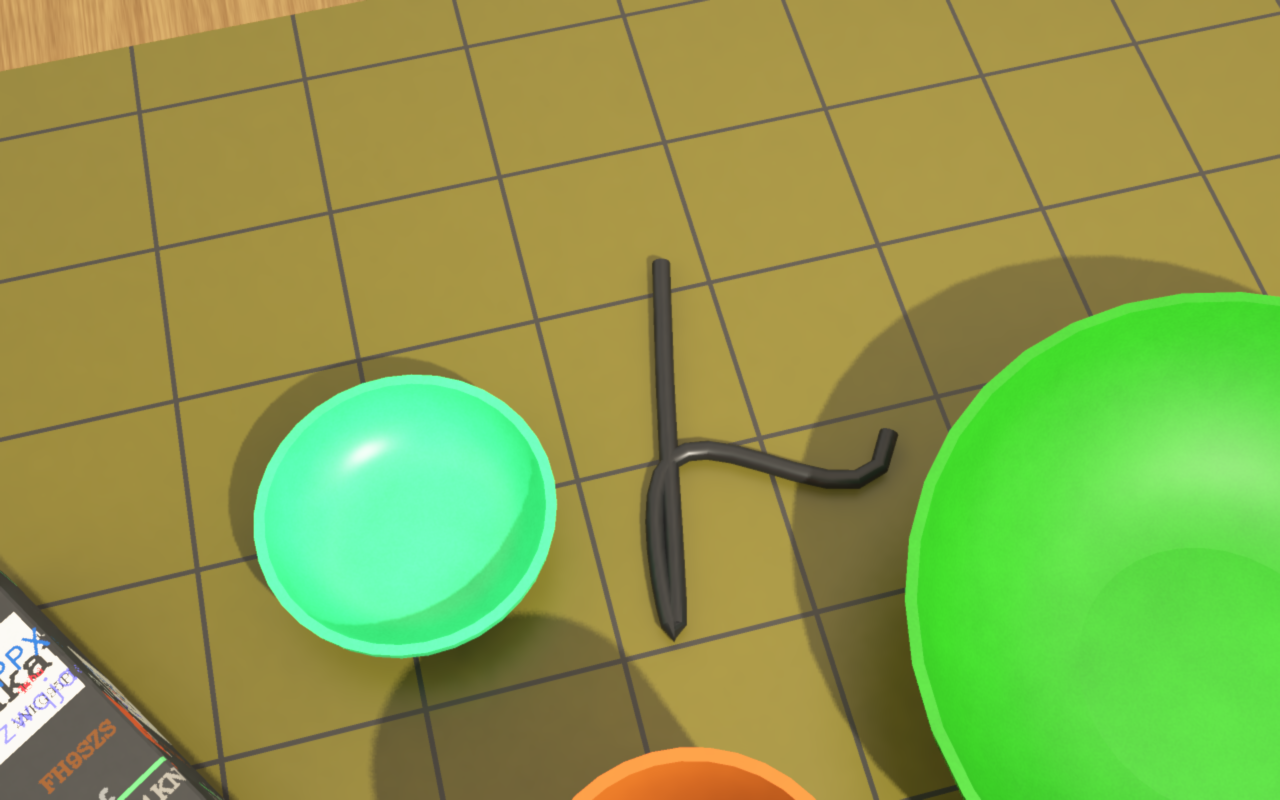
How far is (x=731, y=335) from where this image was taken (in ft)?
1.532

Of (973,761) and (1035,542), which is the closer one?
(973,761)

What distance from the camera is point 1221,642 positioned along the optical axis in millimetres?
417

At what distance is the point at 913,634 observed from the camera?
1.199 ft

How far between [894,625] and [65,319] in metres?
0.280

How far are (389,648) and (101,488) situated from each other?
115 millimetres

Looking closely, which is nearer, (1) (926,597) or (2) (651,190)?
(1) (926,597)

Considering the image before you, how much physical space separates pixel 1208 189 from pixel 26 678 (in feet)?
1.292

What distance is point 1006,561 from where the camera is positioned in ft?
1.372

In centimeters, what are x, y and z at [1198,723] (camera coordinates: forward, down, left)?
(40.7, 9.1, -15.6)

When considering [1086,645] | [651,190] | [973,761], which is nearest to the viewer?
[973,761]

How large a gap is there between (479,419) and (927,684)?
156mm

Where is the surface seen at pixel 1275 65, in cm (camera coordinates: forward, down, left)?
(51.6, -11.9, -22.5)

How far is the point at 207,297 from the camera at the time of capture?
474 millimetres

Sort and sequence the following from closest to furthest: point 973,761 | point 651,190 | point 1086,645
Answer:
point 973,761 → point 1086,645 → point 651,190

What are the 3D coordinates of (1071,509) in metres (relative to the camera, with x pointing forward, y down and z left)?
(0.429, 0.032, -0.127)

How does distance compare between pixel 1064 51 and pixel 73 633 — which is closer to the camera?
pixel 73 633

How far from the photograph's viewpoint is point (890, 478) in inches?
17.51

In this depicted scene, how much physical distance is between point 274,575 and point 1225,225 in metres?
0.326

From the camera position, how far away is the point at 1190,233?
0.484 metres

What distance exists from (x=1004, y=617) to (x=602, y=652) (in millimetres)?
115

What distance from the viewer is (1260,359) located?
42.2 cm

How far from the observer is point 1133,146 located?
500mm
